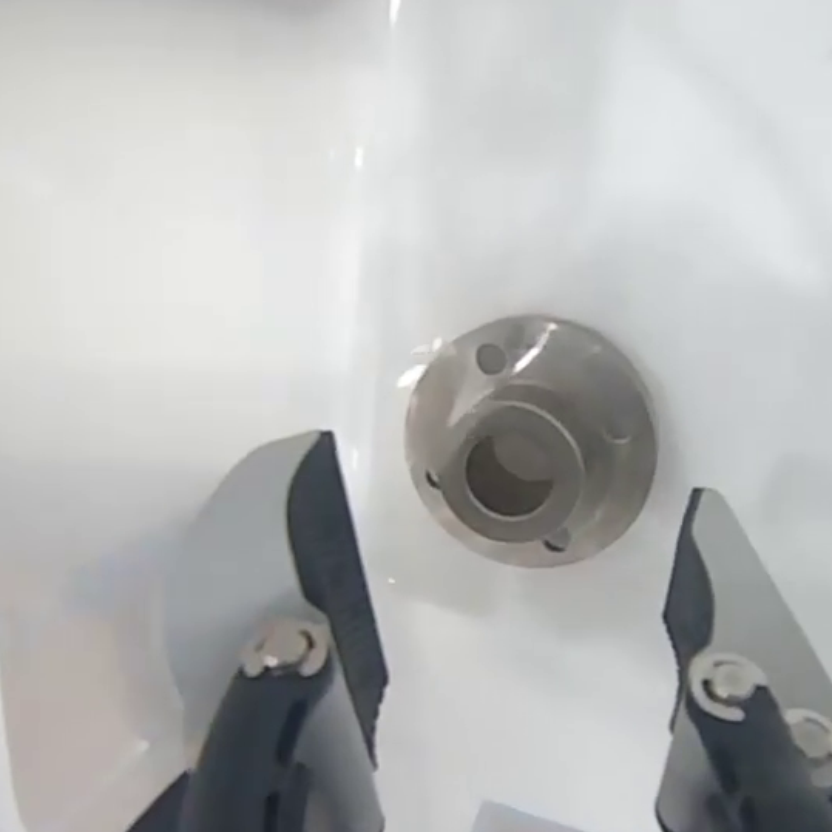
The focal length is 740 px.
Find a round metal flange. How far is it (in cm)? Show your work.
Location: (528, 434)
Opposite edges: (405, 440), (655, 440)
Size in the image = 655 - 405 = 250 px
Real size ≈ 5.1 cm
Distance from the camera = focal length · real size / size in the image = 740 · 5.1 / 250 = 15.1 cm
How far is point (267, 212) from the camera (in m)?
0.134
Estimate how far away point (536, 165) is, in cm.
14.1
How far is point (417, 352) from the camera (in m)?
0.158
